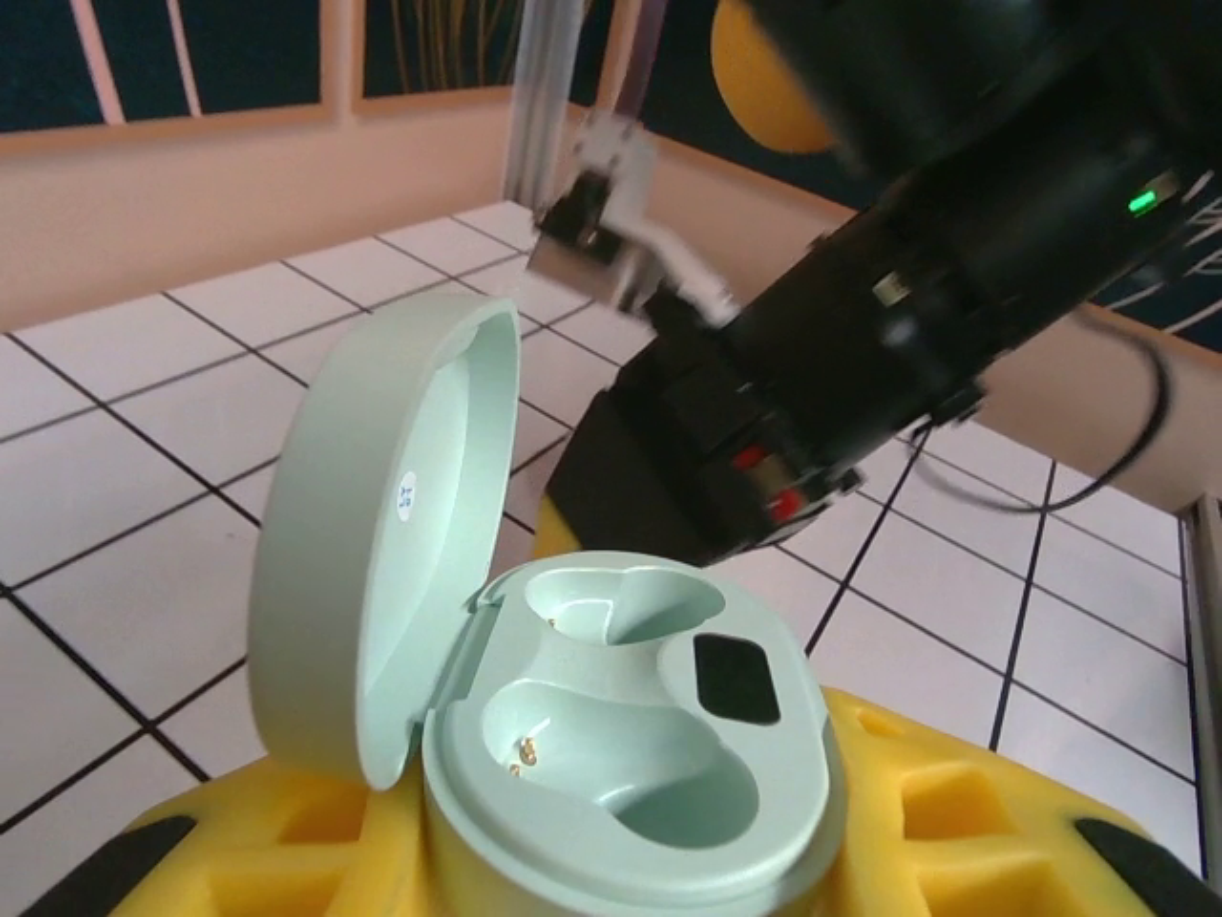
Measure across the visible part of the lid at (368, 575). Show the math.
True size ≈ 4.2 cm
Endpoints: (320, 768), (438, 295)
Size in pixels = √((438 - 320)² + (768 - 295)²) = 487 px
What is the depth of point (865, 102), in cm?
16.5
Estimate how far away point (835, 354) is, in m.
0.195
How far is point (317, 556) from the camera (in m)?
0.052
